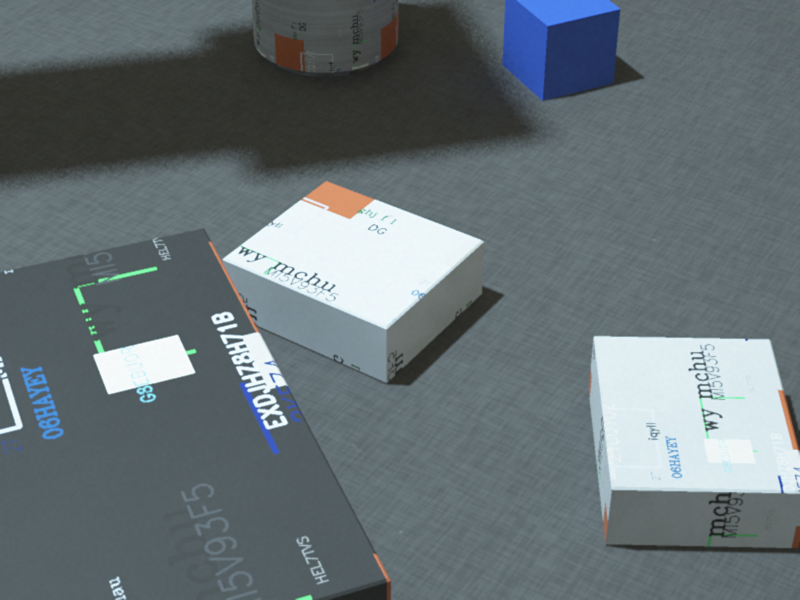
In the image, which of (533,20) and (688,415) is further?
(533,20)

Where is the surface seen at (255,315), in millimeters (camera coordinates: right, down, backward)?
(-61, 7, -663)

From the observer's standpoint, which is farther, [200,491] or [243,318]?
[243,318]

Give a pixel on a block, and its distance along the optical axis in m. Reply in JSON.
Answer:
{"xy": [560, 44], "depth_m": 0.804}

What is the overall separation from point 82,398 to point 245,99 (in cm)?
31.9

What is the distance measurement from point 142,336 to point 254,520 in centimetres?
10.3

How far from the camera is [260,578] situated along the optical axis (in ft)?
1.537

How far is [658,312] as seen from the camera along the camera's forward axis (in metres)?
0.675

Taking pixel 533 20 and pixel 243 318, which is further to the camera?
pixel 533 20

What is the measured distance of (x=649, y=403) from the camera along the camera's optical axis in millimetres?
584

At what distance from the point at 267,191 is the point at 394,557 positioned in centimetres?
24.6

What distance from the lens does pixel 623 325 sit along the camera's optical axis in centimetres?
66.8

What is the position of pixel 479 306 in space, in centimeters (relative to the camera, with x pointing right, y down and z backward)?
(3.4, 0.3, -67.8)

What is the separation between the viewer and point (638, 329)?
66.6cm

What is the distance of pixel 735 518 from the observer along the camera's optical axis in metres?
0.555

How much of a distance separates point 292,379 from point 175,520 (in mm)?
158

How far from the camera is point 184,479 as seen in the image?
1.648ft

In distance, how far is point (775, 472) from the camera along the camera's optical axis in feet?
1.819
